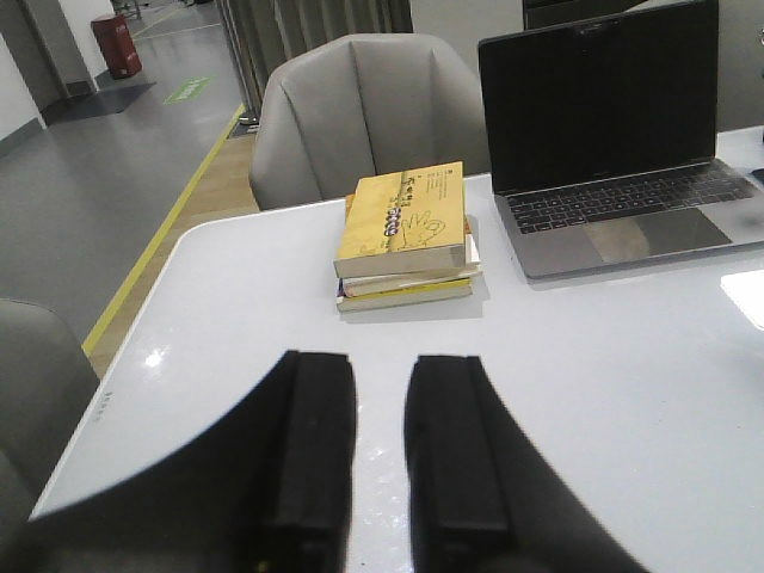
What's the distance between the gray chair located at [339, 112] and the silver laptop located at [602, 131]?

52.9 centimeters

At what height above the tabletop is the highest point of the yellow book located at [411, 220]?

6.9 centimeters

